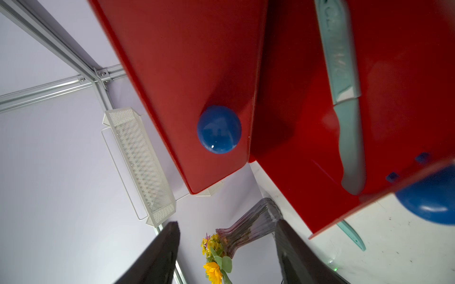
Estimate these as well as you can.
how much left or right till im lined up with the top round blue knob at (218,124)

5 millimeters to the left

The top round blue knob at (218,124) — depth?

104 millimeters

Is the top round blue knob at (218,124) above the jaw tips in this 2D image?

yes

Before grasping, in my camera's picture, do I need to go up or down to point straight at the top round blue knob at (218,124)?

up

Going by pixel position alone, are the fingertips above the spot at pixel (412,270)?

yes

